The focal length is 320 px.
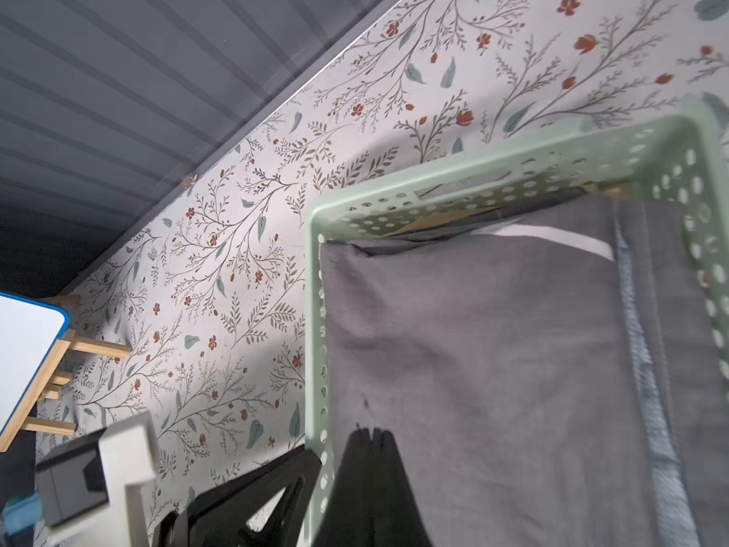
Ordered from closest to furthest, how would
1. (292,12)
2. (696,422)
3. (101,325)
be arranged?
(696,422), (292,12), (101,325)

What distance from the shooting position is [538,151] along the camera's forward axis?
19.0 cm

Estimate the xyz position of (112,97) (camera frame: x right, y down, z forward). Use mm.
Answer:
(-297, -194, 382)

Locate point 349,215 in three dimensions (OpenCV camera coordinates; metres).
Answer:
(-0.012, -0.044, 0.258)

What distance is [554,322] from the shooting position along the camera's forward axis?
19.2cm

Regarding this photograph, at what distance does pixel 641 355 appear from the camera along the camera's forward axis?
17.3cm

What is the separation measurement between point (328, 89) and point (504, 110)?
0.23 meters

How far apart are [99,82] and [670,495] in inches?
23.11

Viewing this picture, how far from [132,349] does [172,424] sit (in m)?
0.15

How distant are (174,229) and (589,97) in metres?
0.57

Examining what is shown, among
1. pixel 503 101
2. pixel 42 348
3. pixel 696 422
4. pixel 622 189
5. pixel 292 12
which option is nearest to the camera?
pixel 696 422

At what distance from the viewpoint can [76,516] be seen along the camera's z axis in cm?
16.3

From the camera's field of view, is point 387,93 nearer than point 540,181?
No

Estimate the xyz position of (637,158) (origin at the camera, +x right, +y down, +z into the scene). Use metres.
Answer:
(0.176, -0.069, 0.195)

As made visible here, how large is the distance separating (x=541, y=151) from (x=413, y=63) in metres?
0.23

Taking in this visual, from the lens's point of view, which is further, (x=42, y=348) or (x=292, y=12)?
(x=42, y=348)

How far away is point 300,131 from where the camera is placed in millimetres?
425

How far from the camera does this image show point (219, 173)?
49.0cm

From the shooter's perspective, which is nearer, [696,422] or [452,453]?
[696,422]

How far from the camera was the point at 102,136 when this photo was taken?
0.42 m

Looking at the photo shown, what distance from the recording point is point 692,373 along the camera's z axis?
163 mm

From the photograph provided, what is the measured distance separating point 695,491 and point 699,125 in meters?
0.17

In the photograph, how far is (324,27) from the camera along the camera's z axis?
374 millimetres
